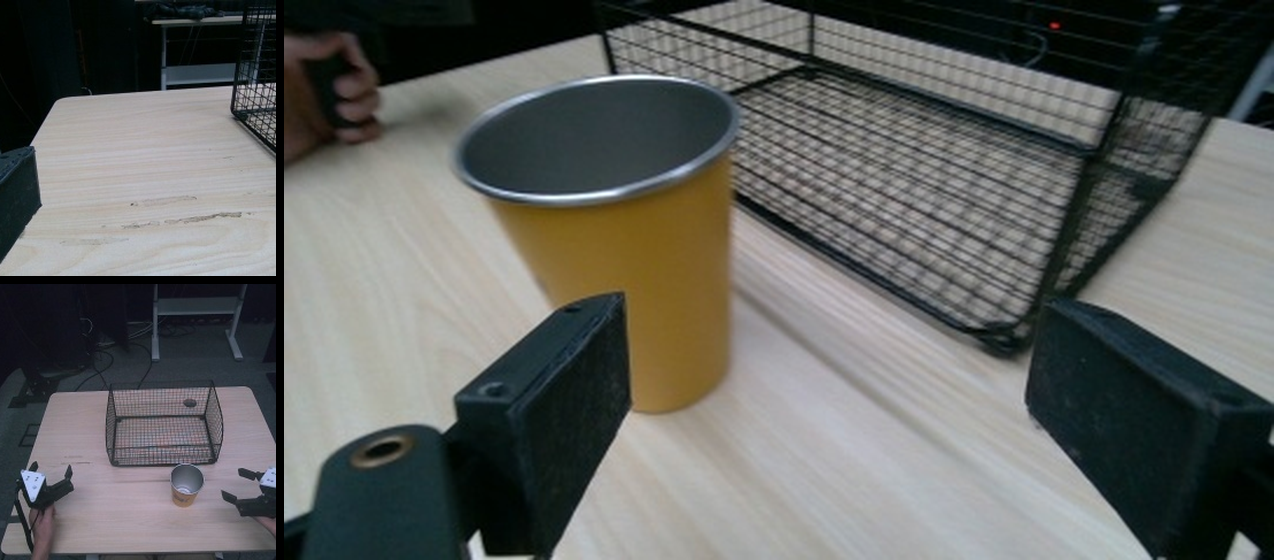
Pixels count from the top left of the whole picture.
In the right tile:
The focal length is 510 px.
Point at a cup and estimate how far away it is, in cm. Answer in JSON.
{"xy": [615, 221], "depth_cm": 13.4}
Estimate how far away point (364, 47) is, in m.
0.356
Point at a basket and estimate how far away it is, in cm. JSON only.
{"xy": [986, 151], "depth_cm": 36.1}
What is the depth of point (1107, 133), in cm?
15.2
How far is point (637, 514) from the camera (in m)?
0.179
